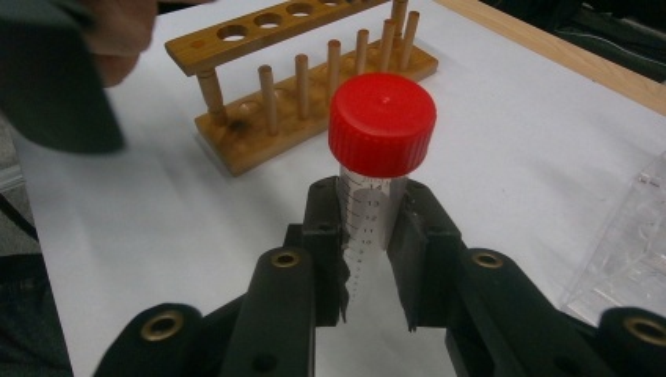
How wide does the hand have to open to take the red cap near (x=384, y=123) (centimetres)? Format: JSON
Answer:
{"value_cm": 1.6}
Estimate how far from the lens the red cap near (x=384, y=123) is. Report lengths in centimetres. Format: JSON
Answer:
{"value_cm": 5.2}
